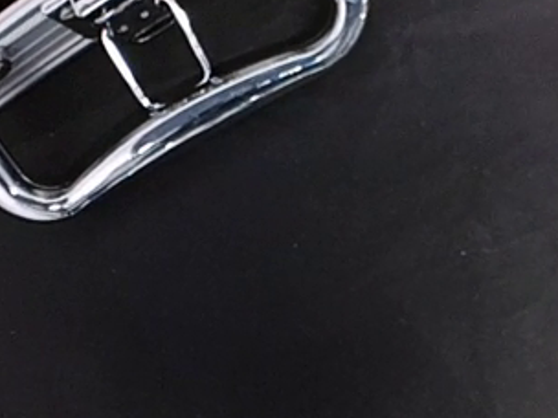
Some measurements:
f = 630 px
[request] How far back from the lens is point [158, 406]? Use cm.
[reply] 15.0
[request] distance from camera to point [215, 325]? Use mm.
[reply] 147
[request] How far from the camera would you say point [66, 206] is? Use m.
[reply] 0.149
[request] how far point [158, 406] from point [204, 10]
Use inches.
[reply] 3.9
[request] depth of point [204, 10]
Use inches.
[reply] 6.0
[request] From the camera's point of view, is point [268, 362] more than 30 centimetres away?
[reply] no
